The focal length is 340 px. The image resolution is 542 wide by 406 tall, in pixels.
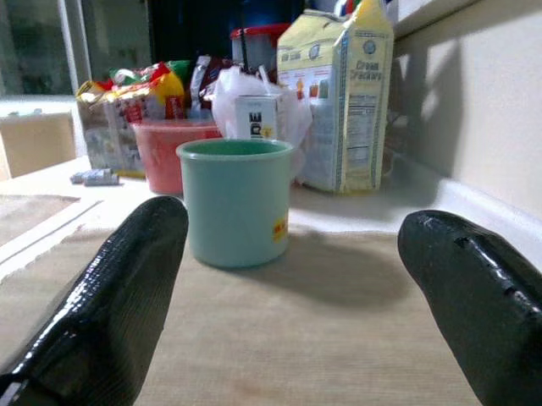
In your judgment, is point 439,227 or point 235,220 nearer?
point 439,227

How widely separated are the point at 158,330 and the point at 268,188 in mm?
150

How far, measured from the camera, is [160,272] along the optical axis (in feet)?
0.26

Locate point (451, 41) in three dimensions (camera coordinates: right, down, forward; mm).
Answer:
(186, -164, 350)

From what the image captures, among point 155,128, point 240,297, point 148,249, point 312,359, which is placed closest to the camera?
point 148,249

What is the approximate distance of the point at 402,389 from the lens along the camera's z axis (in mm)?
136

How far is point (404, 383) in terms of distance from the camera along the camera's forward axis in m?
0.14

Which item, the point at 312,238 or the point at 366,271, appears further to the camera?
the point at 312,238

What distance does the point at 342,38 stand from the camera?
344 millimetres

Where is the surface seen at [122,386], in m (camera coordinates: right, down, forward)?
(-0.027, 0.035, 0.063)

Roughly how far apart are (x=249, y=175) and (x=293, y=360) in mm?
108

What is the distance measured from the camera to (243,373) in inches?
5.66

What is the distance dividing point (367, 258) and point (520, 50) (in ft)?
0.62

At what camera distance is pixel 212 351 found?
6.15 inches

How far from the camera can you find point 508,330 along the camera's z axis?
0.06m

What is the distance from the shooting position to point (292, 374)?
0.470 feet

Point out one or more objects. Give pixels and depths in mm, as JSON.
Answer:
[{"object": "mug", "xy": [235, 200], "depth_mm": 217}]

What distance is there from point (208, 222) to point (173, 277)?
0.14 meters
